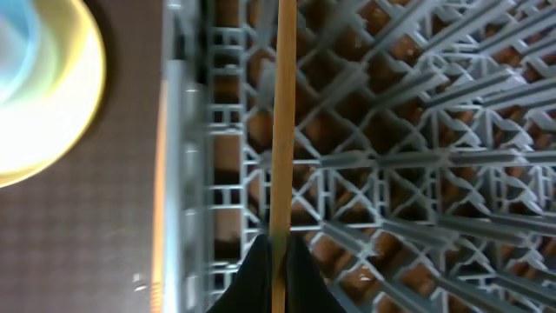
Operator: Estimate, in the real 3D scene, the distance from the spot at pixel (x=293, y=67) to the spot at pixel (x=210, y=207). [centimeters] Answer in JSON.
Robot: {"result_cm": 16.5}
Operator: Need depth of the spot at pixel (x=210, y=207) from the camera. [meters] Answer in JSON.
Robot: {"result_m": 0.226}
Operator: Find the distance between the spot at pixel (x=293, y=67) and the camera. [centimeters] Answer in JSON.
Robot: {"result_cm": 8.8}
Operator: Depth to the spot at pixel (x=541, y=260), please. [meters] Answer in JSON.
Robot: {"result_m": 0.257}
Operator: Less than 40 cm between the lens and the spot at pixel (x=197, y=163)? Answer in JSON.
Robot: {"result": true}
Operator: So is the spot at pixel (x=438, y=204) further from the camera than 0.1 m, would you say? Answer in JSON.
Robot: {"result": true}
